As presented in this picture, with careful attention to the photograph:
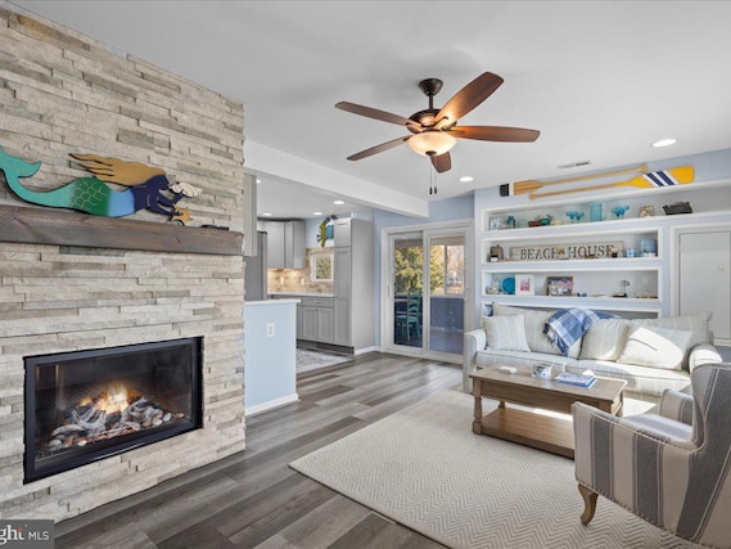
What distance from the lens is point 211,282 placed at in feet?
8.72

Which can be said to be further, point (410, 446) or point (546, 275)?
point (546, 275)

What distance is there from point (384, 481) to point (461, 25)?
2601mm

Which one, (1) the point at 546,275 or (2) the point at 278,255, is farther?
(2) the point at 278,255

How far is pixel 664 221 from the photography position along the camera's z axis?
12.8 feet

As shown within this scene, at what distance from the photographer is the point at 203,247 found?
8.44 feet

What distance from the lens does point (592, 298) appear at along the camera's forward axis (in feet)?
14.1

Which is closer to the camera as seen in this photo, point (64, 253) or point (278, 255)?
point (64, 253)

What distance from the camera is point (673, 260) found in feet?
12.6

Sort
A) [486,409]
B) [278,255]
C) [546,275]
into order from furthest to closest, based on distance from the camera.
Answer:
1. [278,255]
2. [546,275]
3. [486,409]

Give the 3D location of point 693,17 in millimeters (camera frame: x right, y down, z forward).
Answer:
(1597, -1251, 1819)

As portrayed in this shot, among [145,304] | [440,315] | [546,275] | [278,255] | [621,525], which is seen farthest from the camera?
[278,255]

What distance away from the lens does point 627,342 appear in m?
3.60

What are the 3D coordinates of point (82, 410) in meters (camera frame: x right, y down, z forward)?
(-1.59, 0.77, 2.21)

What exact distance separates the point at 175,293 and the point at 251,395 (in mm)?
1503

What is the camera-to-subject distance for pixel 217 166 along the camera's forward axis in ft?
9.06

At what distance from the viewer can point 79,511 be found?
81.5 inches

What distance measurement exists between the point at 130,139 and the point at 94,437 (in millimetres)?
1731

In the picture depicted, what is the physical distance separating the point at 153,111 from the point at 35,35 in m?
0.59

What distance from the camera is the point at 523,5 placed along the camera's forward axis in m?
1.77

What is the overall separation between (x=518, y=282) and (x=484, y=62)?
3.28 metres

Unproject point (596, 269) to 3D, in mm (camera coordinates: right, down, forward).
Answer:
(2638, -58, 4287)

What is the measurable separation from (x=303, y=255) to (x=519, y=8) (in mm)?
6437
